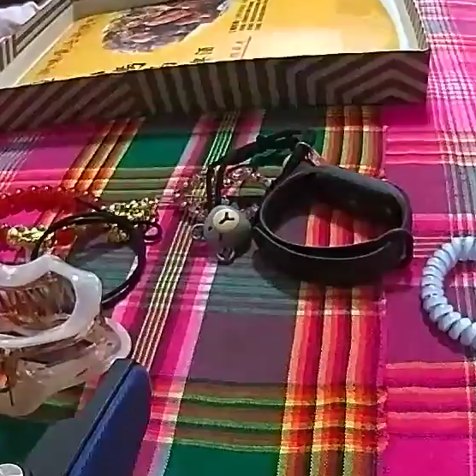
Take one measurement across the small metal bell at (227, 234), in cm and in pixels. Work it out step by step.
True span ≈ 2.6 cm
Opposite edges: (227, 203), (227, 264)
Span in the image = 264 - 203 = 61 px
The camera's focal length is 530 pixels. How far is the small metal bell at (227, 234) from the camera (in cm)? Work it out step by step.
Distance = focal length * true span / span in the image = 530 * 2.6 / 61 = 22.6 cm
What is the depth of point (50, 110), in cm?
30.9
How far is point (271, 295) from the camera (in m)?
0.21
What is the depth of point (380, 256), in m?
0.20
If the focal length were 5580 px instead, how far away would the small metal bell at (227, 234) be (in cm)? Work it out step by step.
Distance = focal length * true span / span in the image = 5580 * 2.6 / 61 = 237.8 cm
